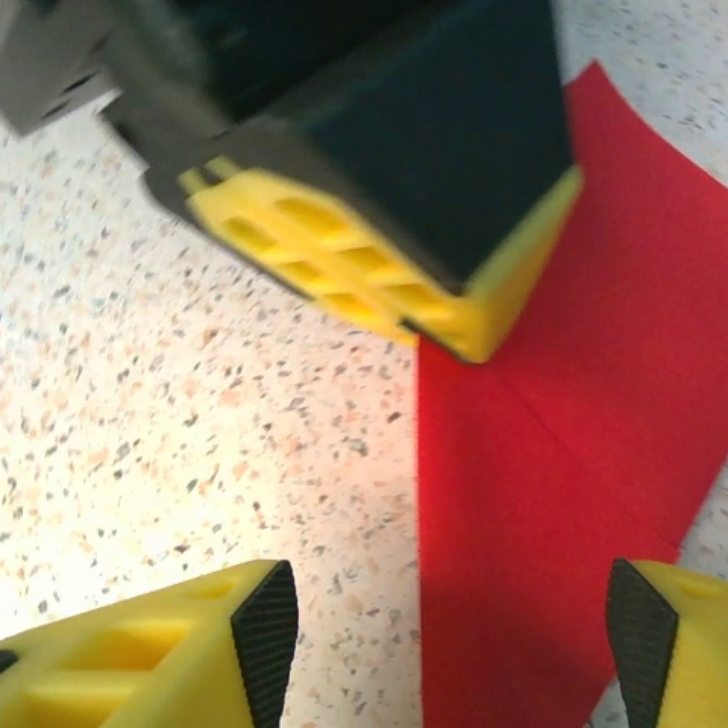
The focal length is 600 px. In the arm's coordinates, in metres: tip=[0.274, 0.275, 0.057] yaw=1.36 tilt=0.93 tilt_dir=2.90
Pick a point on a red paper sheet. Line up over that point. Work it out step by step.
Red paper sheet: pixel (571, 454)
Going straight down, the gripper lands at: (445, 615)
Gap right in the image ≈ 0.032 m
Gap up in the image ≈ 0.038 m
Image right, in the arm's axes = (cos(yaw), sin(yaw)) = (cos(1.36), sin(1.36)) = (0.209, 0.978)
Image up, in the arm's axes = (-sin(yaw), cos(yaw)) = (-0.978, 0.209)
Move = gap right × image right + gap up × image up = 0.032 × (0.209, 0.978) + 0.038 × (-0.978, 0.209) = (-0.030, 0.039) m
Goal = tip + move = (0.274, 0.275) + (-0.030, 0.039) = (0.244, 0.314) m
Length of the move = √((-0.030)² + 0.039²) = 0.049 m
Lined up before the move (within 0.02 m)? 0.049 ≥ 0.02, so no
